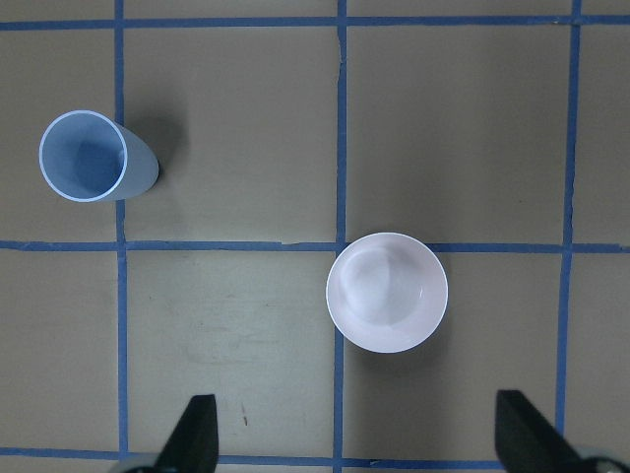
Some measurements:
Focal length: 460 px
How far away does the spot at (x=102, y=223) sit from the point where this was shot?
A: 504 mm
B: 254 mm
A

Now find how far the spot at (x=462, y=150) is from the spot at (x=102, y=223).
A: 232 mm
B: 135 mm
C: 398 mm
C

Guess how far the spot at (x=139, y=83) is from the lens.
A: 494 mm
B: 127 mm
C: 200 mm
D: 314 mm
A

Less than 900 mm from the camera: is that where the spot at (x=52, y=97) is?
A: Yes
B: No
A

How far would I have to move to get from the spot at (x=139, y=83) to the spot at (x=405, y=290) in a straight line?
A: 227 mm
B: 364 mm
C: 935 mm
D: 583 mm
B

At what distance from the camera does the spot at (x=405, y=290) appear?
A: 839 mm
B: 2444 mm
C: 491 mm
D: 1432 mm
C

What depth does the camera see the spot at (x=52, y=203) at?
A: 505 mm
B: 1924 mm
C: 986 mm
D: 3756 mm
A

